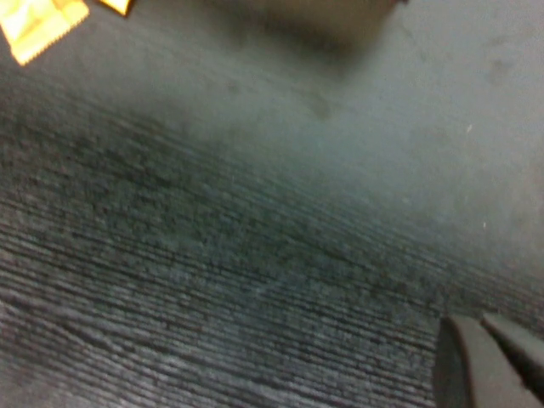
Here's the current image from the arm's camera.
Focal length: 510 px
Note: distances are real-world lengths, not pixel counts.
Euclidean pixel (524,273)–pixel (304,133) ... 7.7 in.
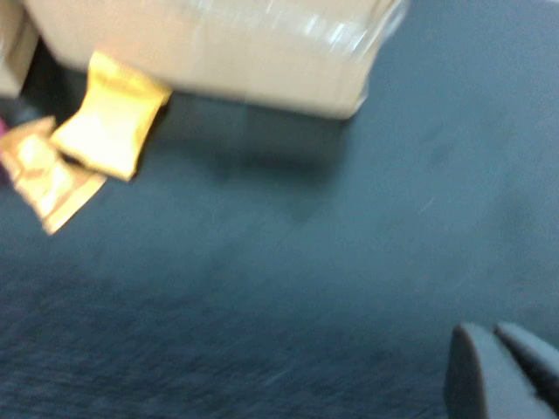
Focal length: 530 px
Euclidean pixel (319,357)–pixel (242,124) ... 8.9 in.
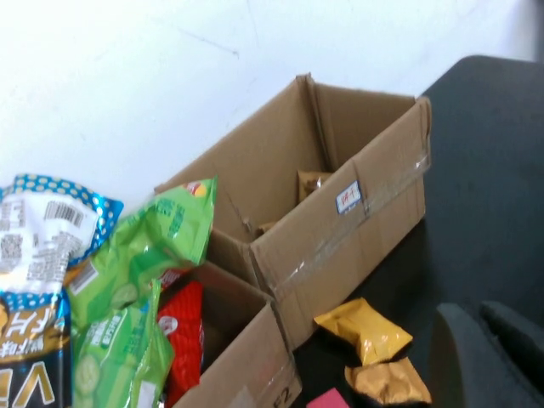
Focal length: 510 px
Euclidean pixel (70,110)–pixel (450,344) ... 19.3 in.
